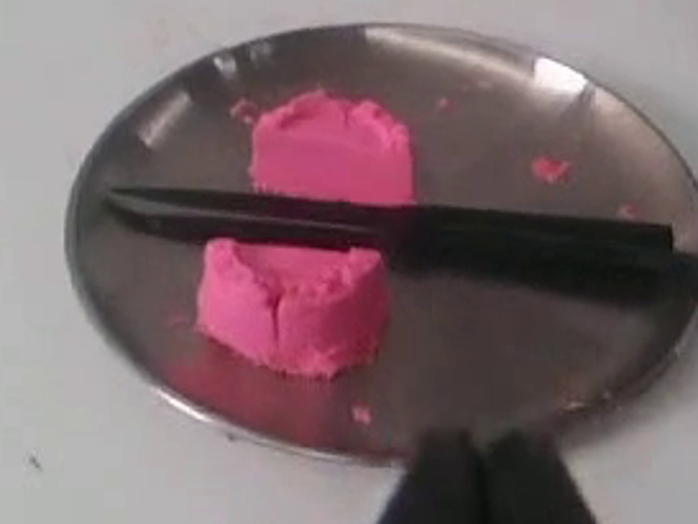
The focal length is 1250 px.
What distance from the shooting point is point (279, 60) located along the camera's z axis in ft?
1.955

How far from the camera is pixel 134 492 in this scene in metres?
0.433

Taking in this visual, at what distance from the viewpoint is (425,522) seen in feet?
0.318

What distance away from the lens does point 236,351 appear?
47.3cm

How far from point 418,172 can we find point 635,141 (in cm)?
10.0

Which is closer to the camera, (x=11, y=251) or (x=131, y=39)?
(x=11, y=251)

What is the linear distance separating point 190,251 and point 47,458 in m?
0.106

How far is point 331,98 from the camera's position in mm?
532

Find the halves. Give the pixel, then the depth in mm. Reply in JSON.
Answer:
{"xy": [297, 308], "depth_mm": 453}

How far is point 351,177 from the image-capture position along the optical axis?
1.663 ft

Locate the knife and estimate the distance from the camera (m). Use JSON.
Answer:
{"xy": [423, 228], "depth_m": 0.509}

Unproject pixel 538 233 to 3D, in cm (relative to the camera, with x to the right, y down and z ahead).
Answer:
(7.6, -1.1, 50.2)

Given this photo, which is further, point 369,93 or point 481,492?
point 369,93

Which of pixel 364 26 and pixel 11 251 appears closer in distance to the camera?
pixel 11 251

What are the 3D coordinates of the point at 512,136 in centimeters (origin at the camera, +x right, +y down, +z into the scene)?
(7.6, -5.8, 57.5)

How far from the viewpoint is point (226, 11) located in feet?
2.111

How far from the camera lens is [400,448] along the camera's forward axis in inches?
17.58

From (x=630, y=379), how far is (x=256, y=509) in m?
0.144

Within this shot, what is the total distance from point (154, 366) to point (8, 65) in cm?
20.7
